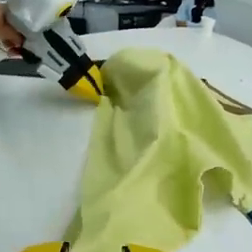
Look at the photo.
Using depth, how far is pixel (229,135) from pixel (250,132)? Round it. Around 3 inches
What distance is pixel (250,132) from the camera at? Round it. Around 11 inches
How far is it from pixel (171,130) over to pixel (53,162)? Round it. Around 5 inches
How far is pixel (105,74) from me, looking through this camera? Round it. Around 12 inches
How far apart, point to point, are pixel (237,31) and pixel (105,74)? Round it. Around 44 inches
